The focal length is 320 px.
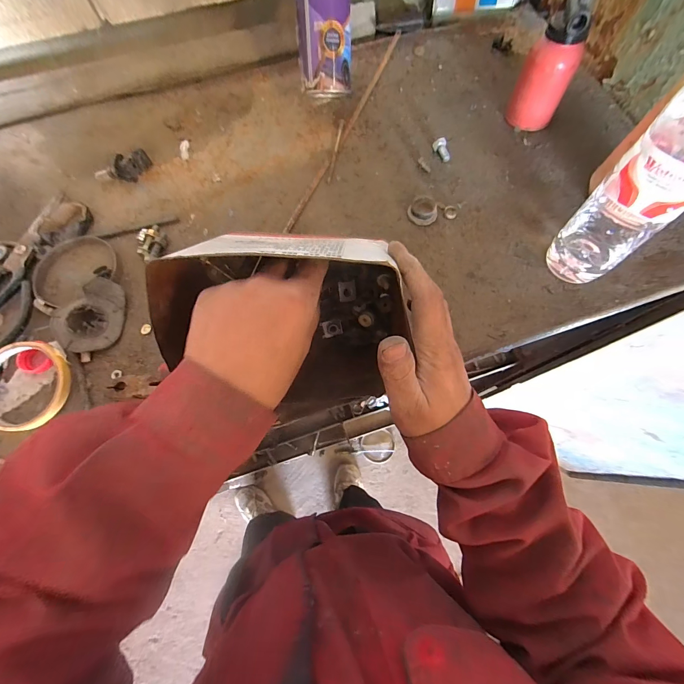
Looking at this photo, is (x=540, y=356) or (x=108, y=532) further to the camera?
(x=540, y=356)

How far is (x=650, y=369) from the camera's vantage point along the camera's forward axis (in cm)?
52.8

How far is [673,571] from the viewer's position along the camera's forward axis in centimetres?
118.7

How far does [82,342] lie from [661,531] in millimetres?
1839

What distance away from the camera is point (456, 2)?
1.705 feet

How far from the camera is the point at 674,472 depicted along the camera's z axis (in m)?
0.759

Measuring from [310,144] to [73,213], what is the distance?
309 mm

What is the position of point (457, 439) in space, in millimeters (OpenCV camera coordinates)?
(82, 69, 229)

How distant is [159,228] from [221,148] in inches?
5.73

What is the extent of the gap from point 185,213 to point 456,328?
0.353 m

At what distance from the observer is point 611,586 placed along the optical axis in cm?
23.8

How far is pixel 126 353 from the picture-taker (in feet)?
1.140

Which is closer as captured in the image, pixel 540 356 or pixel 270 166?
pixel 270 166

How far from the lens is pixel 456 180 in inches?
16.30

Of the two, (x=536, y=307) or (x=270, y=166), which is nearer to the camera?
(x=536, y=307)

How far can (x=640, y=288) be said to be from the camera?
1.161 ft

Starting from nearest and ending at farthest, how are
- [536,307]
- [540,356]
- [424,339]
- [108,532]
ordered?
1. [108,532]
2. [424,339]
3. [536,307]
4. [540,356]

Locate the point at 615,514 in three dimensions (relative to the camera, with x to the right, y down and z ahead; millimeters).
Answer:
(1046, 662, 1242)

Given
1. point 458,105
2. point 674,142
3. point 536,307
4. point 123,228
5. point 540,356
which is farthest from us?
point 540,356

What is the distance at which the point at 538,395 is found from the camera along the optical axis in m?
0.811

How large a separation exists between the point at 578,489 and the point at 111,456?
1.738 m

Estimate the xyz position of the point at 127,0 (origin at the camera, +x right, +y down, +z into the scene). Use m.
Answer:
(-0.270, -0.431, 0.409)

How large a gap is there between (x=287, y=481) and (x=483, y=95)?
1.316 m
